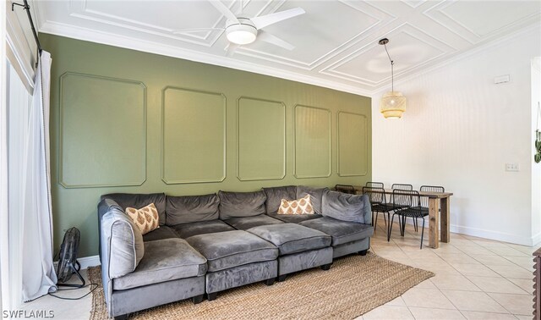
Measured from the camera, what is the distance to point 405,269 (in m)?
3.22

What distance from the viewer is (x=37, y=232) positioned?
2686 millimetres

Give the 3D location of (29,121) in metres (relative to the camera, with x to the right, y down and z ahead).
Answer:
(-2.40, -0.38, 2.65)

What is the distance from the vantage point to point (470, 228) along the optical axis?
470cm

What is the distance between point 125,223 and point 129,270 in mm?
372

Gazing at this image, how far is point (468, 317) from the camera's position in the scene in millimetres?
2268

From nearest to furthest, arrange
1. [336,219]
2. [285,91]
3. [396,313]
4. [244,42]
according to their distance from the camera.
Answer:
1. [396,313]
2. [244,42]
3. [336,219]
4. [285,91]

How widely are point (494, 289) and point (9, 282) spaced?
4430 millimetres

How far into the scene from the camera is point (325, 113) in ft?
18.4

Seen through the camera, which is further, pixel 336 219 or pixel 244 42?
pixel 336 219

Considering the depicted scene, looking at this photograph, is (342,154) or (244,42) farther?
(342,154)

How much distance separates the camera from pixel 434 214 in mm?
4086

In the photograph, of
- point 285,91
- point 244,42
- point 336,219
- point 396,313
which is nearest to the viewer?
point 396,313

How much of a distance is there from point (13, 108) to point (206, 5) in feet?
6.98

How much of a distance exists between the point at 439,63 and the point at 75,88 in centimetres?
590

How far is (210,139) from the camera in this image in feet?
13.8

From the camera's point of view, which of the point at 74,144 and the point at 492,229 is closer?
the point at 74,144

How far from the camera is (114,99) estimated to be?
352 cm

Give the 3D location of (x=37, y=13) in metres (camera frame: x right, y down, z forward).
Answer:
(-2.54, -1.60, 2.91)

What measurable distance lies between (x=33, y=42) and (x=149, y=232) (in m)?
2.31

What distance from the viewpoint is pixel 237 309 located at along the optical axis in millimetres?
2385

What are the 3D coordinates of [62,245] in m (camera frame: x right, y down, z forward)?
(-2.28, 0.93, 2.92)

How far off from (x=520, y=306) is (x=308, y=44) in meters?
3.86
